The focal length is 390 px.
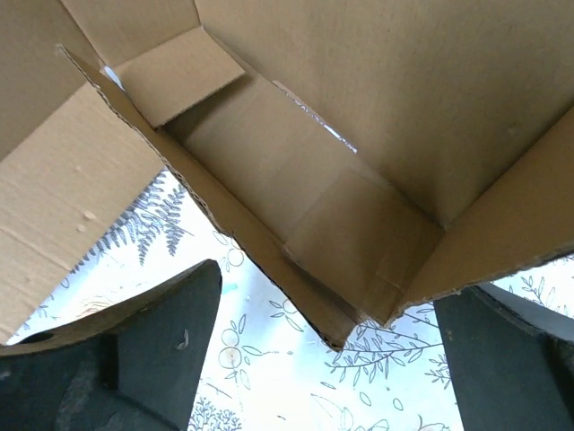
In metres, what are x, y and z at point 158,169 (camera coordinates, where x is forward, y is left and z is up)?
(0.230, 0.072, 0.026)

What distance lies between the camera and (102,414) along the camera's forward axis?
7.7 cm

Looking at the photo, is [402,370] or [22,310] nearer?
[402,370]

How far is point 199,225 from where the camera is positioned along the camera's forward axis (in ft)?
0.711

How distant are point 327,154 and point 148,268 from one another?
116 millimetres

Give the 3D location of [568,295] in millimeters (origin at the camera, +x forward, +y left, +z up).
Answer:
(164, -129, -37)

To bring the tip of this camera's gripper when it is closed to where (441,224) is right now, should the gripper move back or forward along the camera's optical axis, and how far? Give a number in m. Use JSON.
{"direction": "forward", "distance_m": 0.029}

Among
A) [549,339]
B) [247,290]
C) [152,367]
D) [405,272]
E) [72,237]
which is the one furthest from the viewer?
[72,237]

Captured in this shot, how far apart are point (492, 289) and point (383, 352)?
0.300 ft

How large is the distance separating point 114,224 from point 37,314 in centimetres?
6.9

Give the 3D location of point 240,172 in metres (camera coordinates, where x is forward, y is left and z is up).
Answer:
(0.204, 0.023, 0.022)

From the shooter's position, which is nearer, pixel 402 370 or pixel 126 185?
pixel 402 370

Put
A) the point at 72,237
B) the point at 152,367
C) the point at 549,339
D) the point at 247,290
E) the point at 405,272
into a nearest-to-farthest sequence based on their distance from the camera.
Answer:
the point at 549,339
the point at 152,367
the point at 405,272
the point at 247,290
the point at 72,237

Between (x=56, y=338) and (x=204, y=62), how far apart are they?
0.545ft

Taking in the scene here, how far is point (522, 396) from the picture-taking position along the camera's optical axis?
7.5cm

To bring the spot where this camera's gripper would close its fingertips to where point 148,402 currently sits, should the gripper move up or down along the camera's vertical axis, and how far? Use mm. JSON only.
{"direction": "down", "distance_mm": 25}

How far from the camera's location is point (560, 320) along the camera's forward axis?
0.266 ft

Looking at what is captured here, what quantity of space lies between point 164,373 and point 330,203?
0.373 feet

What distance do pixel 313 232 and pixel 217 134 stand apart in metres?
0.074

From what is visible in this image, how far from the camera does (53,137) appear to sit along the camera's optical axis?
0.760 feet

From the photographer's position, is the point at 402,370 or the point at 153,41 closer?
the point at 402,370

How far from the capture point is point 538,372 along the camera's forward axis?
0.226 feet

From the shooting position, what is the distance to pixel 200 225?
0.711 feet

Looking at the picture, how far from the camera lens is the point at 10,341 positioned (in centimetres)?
22.4

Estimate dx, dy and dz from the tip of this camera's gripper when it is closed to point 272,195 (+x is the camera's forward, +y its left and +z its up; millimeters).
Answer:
(51, 22, 30)

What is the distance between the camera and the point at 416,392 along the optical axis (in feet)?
0.576

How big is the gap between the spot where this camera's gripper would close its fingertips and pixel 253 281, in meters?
0.066
